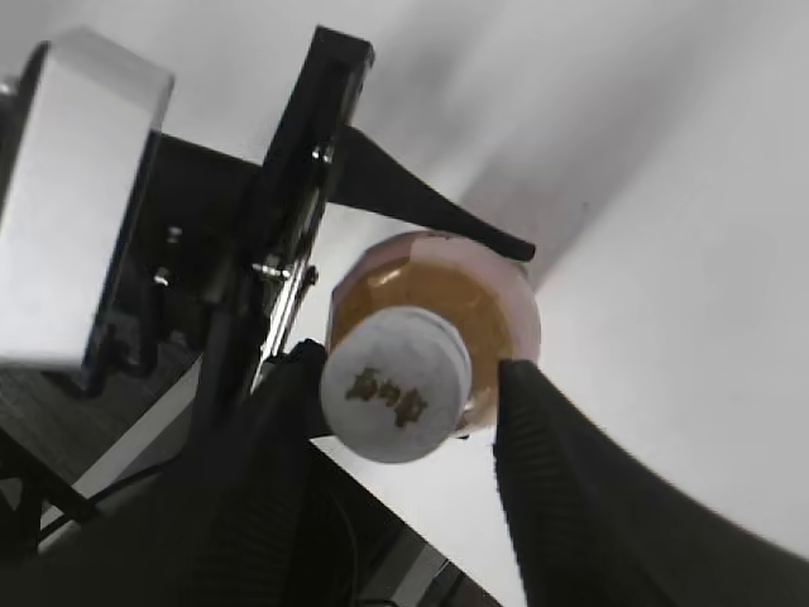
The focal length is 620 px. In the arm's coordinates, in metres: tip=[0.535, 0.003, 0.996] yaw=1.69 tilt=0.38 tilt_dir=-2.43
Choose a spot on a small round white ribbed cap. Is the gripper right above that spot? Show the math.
Small round white ribbed cap: at (397, 378)
Where the gripper would land: (401, 410)
Gap right in the image ≈ 0.000 m
Gap up in the image ≈ 0.007 m
Image right, in the arm's axes = (cos(yaw), sin(yaw)) = (cos(1.69), sin(1.69)) = (-0.119, 0.993)
Image up, in the arm's axes = (-sin(yaw), cos(yaw)) = (-0.993, -0.119)
Move = gap right × image right + gap up × image up = 0.000 × (-0.119, 0.993) + 0.007 × (-0.993, -0.119) = (-0.007, -0.001) m
Target = tip + move = (0.535, 0.003) + (-0.007, -0.001) = (0.528, 0.002) m
Distance to move = √((-0.007)² + (-0.001)²) = 0.007 m
Lined up (within 0.02 m)? 0.007 < 0.02, so yes
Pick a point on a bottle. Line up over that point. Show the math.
Bottle: at (473, 306)
Where the gripper would land: (401, 410)
Gap right in the image ≈ 0.011 m
Gap up in the image ≈ 0.016 m
Image right, in the arm's axes = (cos(yaw), sin(yaw)) = (cos(1.69), sin(1.69)) = (-0.119, 0.993)
Image up, in the arm's axes = (-sin(yaw), cos(yaw)) = (-0.993, -0.119)
Move = gap right × image right + gap up × image up = 0.011 × (-0.119, 0.993) + 0.016 × (-0.993, -0.119) = (-0.017, 0.009) m
Target = tip + move = (0.535, 0.003) + (-0.017, 0.009) = (0.518, 0.012) m
Distance to move = √((-0.017)² + 0.009²) = 0.019 m
Already lined up (within 0.02 m)? 0.019 < 0.02, so yes
